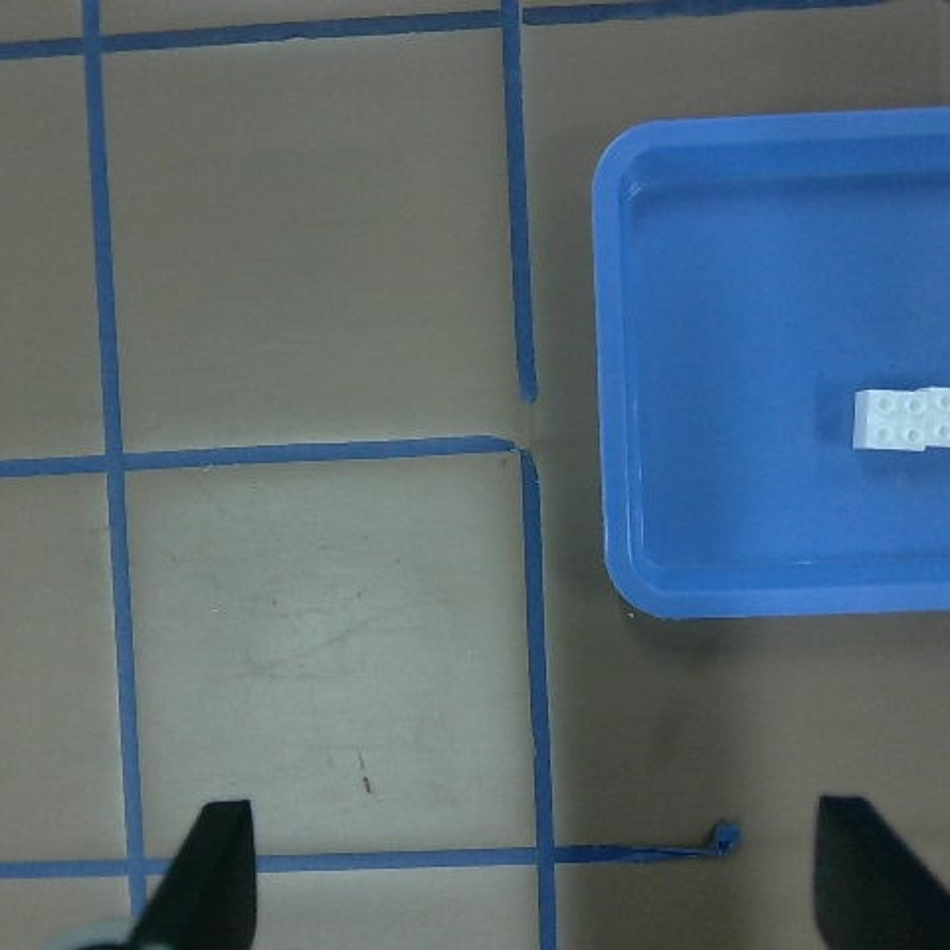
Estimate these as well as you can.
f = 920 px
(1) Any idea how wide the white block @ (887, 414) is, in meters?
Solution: 0.036m
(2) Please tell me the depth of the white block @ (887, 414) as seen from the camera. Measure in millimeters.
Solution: 498mm
